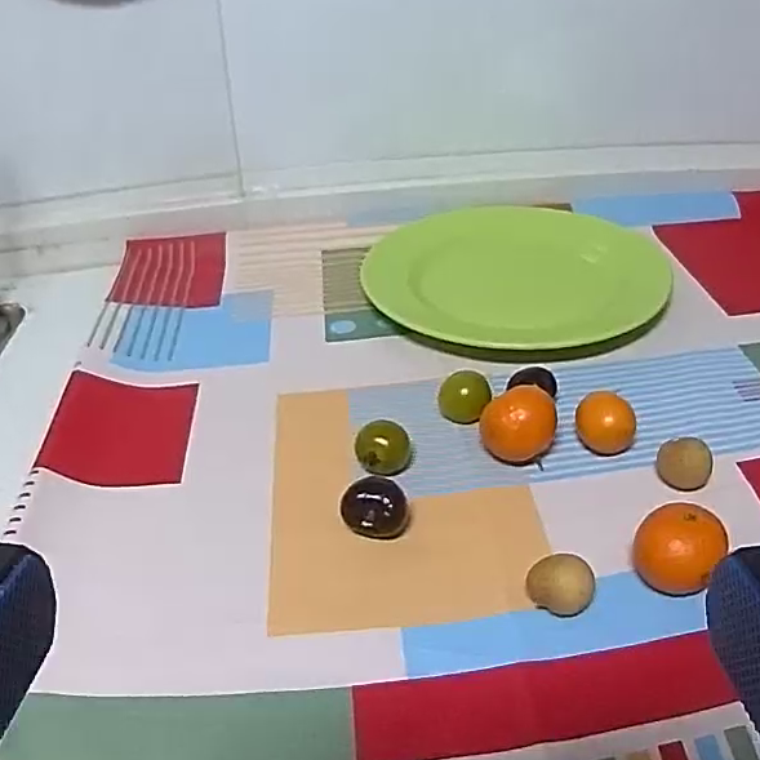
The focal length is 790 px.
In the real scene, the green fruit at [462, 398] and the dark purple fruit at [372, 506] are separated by 3.8 in, point to point.
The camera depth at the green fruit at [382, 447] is 15.2 in.
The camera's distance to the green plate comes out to 22.1 in.
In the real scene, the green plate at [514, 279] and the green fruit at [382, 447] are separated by 8.7 in, point to point.
